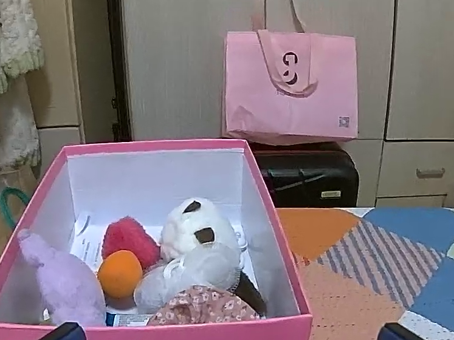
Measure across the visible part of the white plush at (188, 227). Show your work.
Physical size ≈ 6.7 cm
Edge pixels: (162, 231), (230, 222)
Apparent size = √((230 - 162)² + (231 - 222)²) = 69 px
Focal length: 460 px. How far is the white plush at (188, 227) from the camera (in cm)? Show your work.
Distance = focal length × physical size / apparent size = 460 × 6.7 / 69 = 44.7 cm
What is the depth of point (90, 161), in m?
0.488
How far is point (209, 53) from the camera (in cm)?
109.1
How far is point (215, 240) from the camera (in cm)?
42.1
